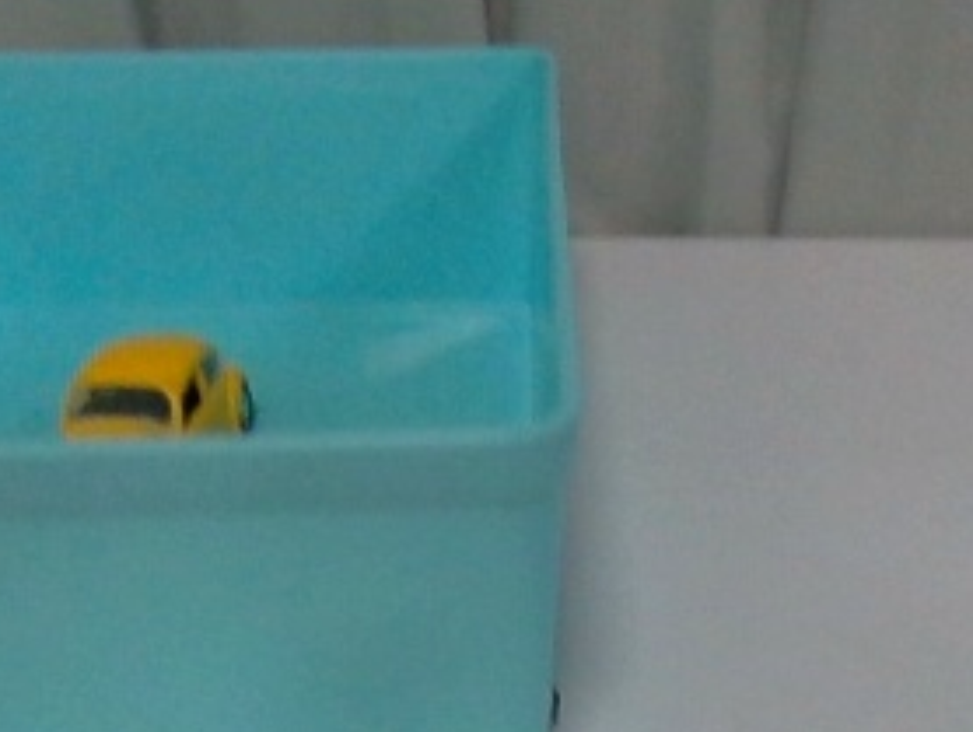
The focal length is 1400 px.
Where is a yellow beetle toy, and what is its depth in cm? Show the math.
Pixel: (159, 387)
Edge pixels: (66, 389), (245, 383)
Span in pixels = sqrt((245 - 66)^2 + (389 - 383)^2) = 179 px
Physical span: about 6.1 cm
Depth = focal length * physical span / span in pixels = 1400 * 6.1 / 179 = 47.7 cm
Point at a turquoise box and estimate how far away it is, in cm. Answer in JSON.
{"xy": [36, 642], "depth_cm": 28.7}
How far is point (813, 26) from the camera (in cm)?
58.5
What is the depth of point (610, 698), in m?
0.378
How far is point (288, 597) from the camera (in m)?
0.283
